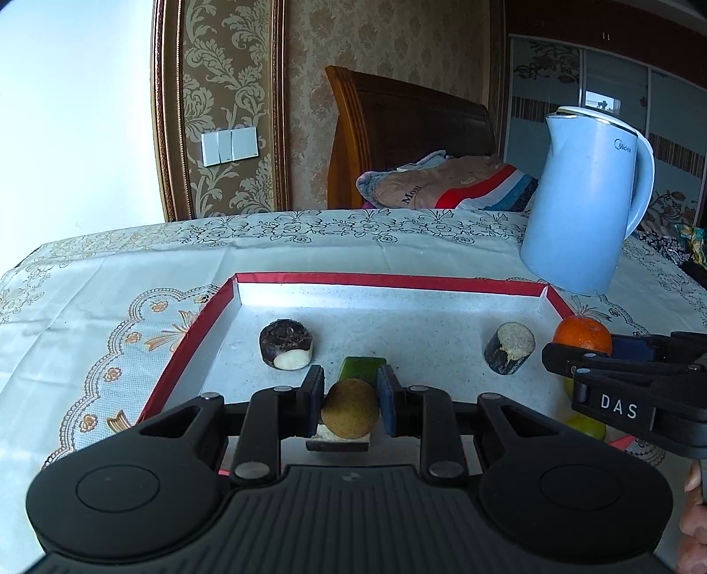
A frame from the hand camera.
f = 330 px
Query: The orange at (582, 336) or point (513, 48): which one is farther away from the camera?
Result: Point (513, 48)
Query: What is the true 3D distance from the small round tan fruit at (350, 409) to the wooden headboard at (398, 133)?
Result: Around 1380 mm
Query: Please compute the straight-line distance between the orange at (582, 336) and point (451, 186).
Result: Around 1094 mm
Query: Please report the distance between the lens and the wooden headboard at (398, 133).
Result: Around 1287 mm
